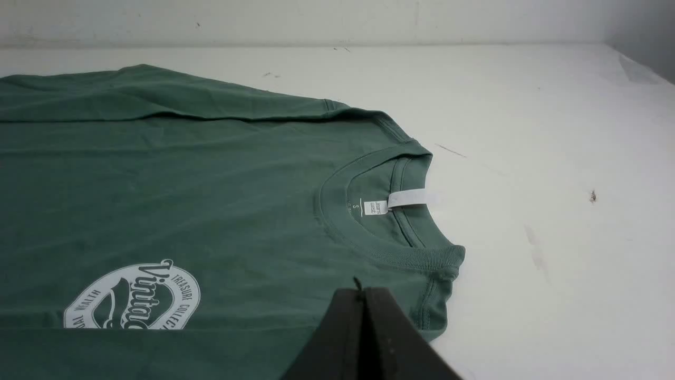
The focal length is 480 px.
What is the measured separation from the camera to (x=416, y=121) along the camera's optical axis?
56.0cm

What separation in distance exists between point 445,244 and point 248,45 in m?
0.560

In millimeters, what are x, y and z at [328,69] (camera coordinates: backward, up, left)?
(-703, 190, 28)

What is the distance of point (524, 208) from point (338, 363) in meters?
0.371

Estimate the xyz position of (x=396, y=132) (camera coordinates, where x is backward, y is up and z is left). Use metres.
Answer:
(-0.524, 0.073, -0.053)

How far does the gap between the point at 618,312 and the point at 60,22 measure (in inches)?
33.05

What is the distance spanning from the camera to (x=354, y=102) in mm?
602

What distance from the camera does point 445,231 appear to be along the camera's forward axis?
1.283ft

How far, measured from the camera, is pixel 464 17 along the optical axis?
0.776 m

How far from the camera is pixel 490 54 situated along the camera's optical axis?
774 mm

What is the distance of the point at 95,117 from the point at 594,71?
68.0cm

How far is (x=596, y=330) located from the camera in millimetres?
308

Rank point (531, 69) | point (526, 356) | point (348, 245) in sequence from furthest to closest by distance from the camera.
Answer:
point (531, 69), point (348, 245), point (526, 356)

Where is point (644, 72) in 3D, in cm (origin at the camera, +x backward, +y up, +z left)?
(-70.8, 18.7, -43.7)

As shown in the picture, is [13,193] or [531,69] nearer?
[13,193]

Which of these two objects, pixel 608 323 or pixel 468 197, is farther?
pixel 468 197

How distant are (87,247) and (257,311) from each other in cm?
15.0

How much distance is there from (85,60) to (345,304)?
771 mm

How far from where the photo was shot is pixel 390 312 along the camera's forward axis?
10.1 centimetres

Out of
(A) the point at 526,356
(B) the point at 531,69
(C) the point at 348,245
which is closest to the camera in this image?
(A) the point at 526,356

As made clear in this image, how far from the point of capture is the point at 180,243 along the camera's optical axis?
1.205 feet

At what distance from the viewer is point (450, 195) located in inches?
17.07

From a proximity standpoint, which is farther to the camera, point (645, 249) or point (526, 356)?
point (645, 249)
